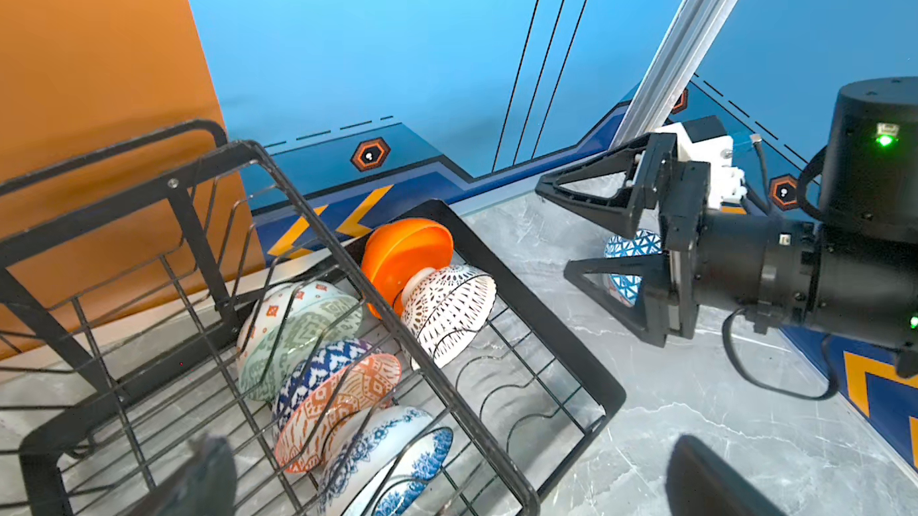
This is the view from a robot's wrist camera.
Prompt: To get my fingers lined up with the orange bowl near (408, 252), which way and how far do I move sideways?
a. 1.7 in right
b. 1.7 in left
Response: b. 1.7 in left

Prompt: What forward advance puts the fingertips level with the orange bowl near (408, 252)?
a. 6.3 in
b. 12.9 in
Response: b. 12.9 in

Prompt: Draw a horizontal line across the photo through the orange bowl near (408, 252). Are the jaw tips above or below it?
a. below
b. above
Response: a. below

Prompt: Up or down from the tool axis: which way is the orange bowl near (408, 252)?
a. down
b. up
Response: a. down

